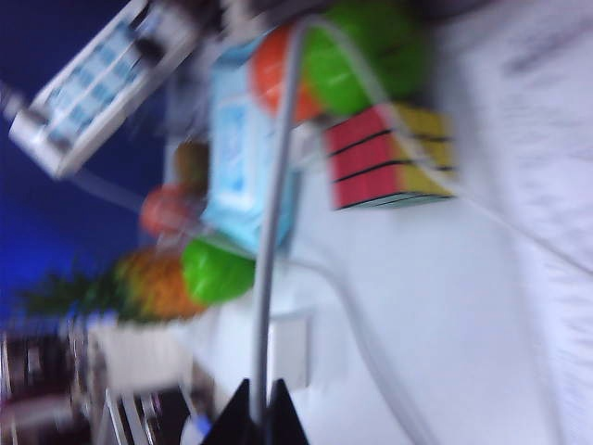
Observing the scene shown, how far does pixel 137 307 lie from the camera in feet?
1.596

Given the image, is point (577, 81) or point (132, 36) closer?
point (577, 81)

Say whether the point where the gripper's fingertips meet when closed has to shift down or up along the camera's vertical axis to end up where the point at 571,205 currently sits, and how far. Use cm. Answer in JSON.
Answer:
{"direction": "up", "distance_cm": 4.5}

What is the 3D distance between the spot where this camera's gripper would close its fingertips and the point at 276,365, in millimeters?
298

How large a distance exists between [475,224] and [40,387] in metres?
4.830

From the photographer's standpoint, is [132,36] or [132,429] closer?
[132,36]

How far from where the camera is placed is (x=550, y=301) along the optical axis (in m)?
0.226

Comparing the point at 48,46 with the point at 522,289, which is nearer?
the point at 522,289

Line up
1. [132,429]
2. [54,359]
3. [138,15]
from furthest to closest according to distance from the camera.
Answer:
[54,359] > [132,429] > [138,15]

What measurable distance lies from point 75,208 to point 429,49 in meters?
0.557

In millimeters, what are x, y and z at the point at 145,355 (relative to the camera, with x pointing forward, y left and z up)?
(3032, 1123, -962)

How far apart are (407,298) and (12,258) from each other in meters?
0.567

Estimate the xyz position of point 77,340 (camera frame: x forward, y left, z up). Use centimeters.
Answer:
(447.0, 236.7, -126.1)

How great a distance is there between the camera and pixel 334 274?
37.3 centimetres

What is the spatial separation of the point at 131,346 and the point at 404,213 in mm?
3436

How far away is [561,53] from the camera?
0.219 metres

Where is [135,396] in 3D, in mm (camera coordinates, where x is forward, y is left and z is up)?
(2127, 834, -879)

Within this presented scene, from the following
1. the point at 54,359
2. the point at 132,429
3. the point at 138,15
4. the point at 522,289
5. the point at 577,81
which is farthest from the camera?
the point at 54,359

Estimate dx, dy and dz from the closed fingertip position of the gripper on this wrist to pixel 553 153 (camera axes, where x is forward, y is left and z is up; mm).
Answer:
(127, -142, 73)

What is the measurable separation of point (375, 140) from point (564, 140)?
98mm

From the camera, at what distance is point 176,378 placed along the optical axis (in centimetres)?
257.6

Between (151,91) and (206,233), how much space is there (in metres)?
0.236

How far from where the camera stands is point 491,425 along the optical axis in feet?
0.850

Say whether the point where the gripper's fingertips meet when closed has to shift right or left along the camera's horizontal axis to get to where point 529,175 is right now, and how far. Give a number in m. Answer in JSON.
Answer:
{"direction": "right", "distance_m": 0.135}

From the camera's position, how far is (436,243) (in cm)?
28.9

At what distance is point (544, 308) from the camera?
22.9 cm

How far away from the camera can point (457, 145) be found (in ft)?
0.907
